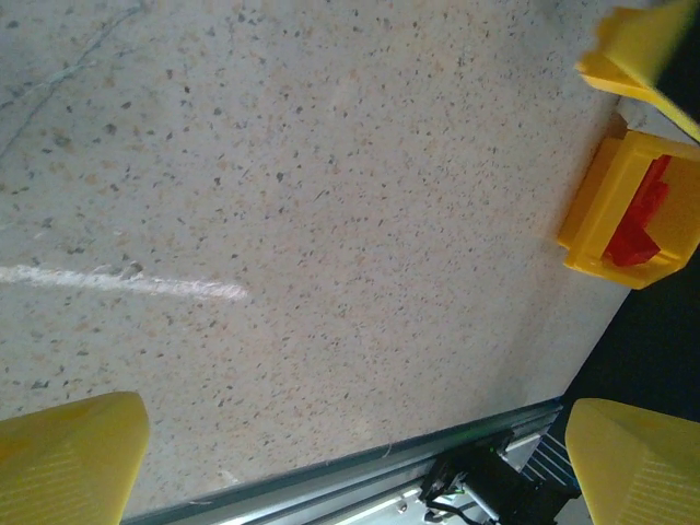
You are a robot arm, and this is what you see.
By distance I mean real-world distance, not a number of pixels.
the point at (10, 294) to the point at (208, 92) dist	4 inches
the point at (605, 501) camera range	3 inches
the point at (391, 502) camera depth	18 inches
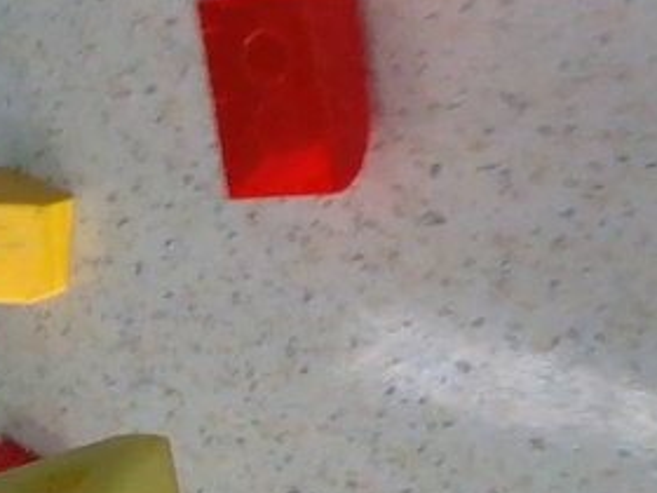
the point at (252, 217) to the point at (393, 322) dist	2 inches
the point at (252, 217) camera range	10 inches
the point at (510, 318) camera depth	8 inches
